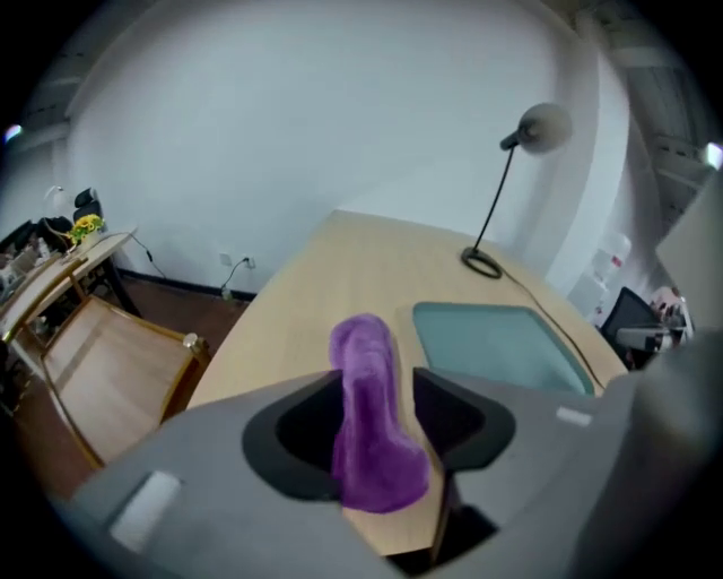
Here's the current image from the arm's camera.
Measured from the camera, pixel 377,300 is 275 millimeters away.
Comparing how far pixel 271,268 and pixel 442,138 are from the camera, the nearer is pixel 442,138.
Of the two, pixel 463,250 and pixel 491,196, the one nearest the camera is pixel 463,250.
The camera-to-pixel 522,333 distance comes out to 255 millimeters.
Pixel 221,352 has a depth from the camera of 153 millimeters.
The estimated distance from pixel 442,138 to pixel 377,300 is 835 millimeters.
